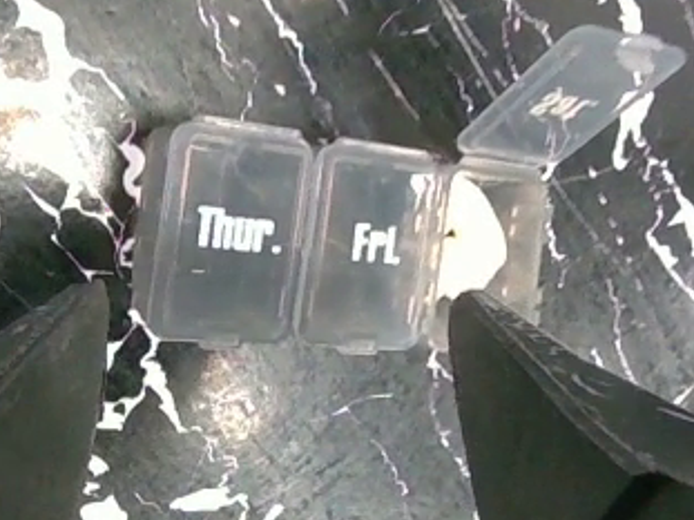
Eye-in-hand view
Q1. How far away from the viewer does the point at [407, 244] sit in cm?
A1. roughly 17.1 cm

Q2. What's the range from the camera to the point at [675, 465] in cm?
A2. roughly 8.0 cm

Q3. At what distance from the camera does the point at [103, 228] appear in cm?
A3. roughly 16.4 cm

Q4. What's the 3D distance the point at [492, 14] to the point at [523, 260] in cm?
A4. roughly 5.8 cm

